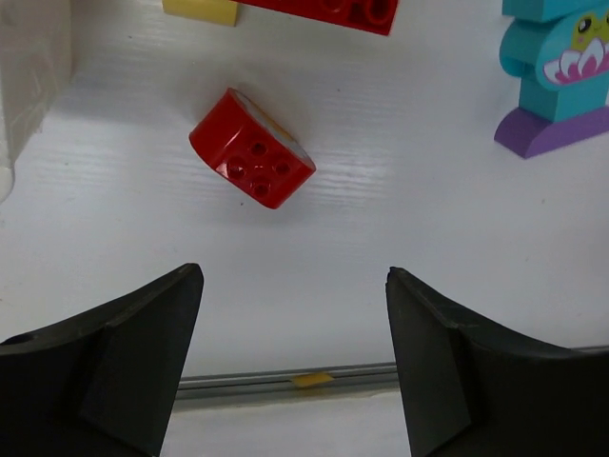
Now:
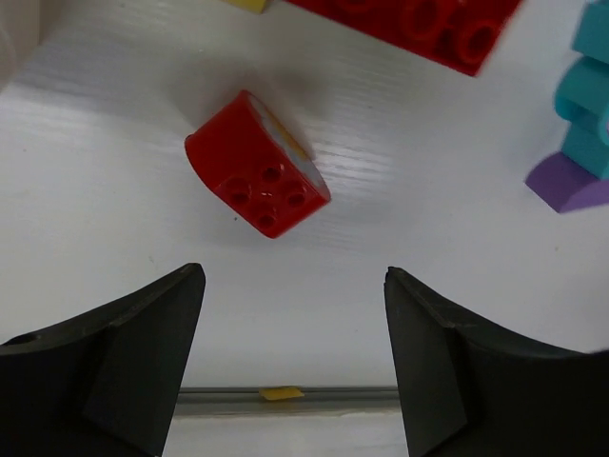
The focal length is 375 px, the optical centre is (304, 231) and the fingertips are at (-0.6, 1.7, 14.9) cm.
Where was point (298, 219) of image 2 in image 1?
[292, 188]
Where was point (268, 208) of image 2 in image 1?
[261, 178]
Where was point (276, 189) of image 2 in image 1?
[265, 161]
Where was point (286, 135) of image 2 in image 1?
[270, 120]
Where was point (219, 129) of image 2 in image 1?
[214, 120]
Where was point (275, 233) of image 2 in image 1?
[273, 203]
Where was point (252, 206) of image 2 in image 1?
[248, 178]
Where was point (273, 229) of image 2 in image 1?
[269, 198]
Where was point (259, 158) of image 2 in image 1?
[248, 137]
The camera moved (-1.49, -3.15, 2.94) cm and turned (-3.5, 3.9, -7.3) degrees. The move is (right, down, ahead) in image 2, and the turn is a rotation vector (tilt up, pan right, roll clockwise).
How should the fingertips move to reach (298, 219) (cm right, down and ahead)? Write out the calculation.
In image 1: (292, 188)
Lens distortion: small
Without the rotation = (292, 188) rotated by (3.5, -3.9, 7.3) degrees = (273, 162)
Shift in y = 162 − 219 = -57 px
Pixels from centre = 162 − 231 = -69 px
Depth = (focal length × move down − pixels from centre × move ahead) ÷ shift = (375 × (-3.15) − (-69) × 2.94) ÷ (-57) = (-1181.25 − (-202.86)) ÷ (-57) = -978.39 ÷ (-57) = 17.2 cm
Right of the camera = (x − centre x) × depth ÷ focal length = (298 − 304) × 17.2 ÷ 375 = -0.3 cm
Down from the camera = (y − centre y) × depth ÷ focal length = (219 − 231) × 17.2 ÷ 375 = -0.6 cm
Offset = (right, down, depth) − fingertips = (-0.3, -0.6, 17.2) − (-0.6, 1.7, 14.9) = (0.3, -2.3, 2.3) cm
If I closed now, would that point be between the fingertips? no
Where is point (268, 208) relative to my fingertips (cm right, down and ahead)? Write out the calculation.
In image 1: (261, 178)
Lens distortion: small
Without the rotation = (261, 178) rotated by (3.5, -3.9, 7.3) degrees = (243, 147)
Shift in y = 147 − 208 = -61 px
Pixels from centre = 147 − 231 = -84 px
Depth = (focal length × move down − pixels from centre × move ahead) ÷ shift = (375 × (-3.15) − (-84) × 2.94) ÷ (-61) = (-1181.25 − (-246.96)) ÷ (-61) = -934.29 ÷ (-61) = 15.3 cm
Right of the camera = (x − centre x) × depth ÷ focal length = (268 − 304) × 15.3 ÷ 375 = -1.5 cm
Down from the camera = (y − centre y) × depth ÷ focal length = (208 − 231) × 15.3 ÷ 375 = -0.9 cm
Offset = (right, down, depth) − fingertips = (-1.5, -0.9, 15.3) − (-0.6, 1.7, 14.9) = (-0.9, -2.6, 0.4) cm
If I closed now, would that point be between the fingertips? no
